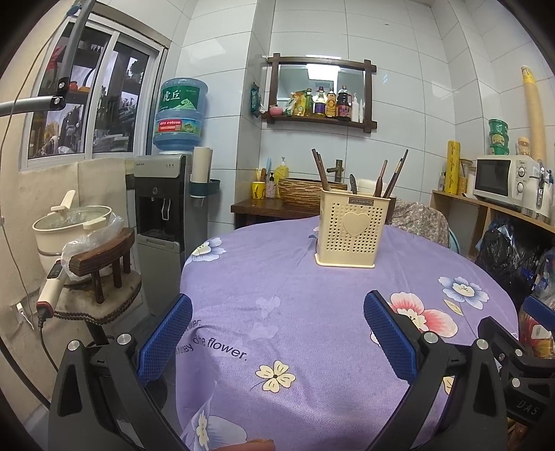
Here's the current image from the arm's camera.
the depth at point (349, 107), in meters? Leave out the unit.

1.122

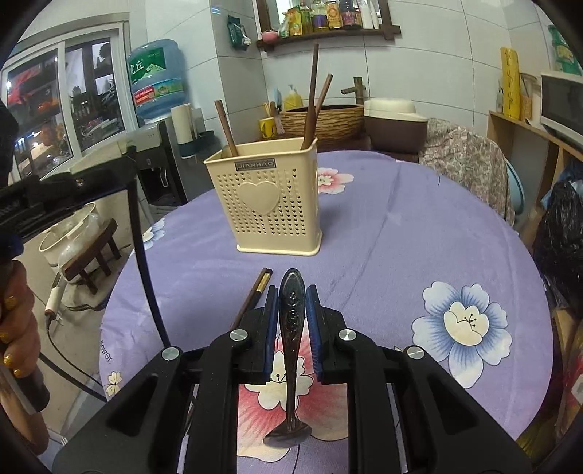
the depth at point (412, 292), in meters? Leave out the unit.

0.241

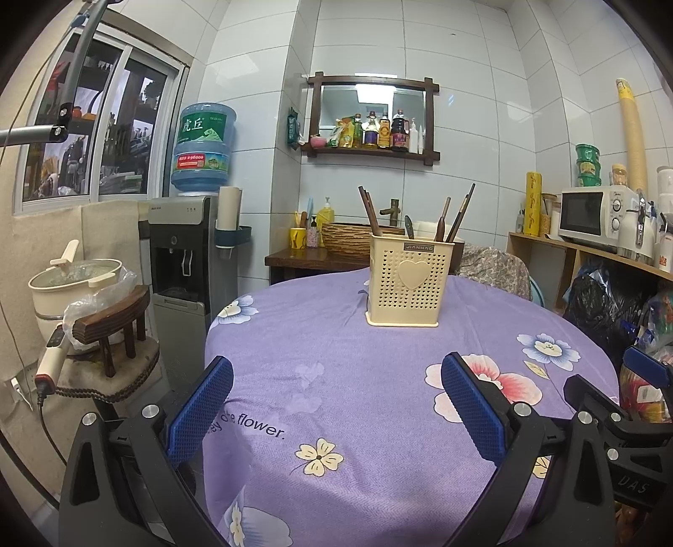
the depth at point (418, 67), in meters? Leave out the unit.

1.121

